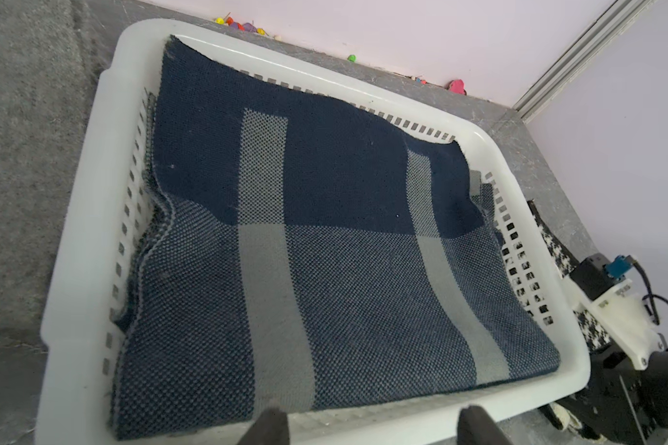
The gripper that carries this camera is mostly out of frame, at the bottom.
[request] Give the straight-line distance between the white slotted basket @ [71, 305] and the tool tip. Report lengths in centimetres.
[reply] 12.3 cm.
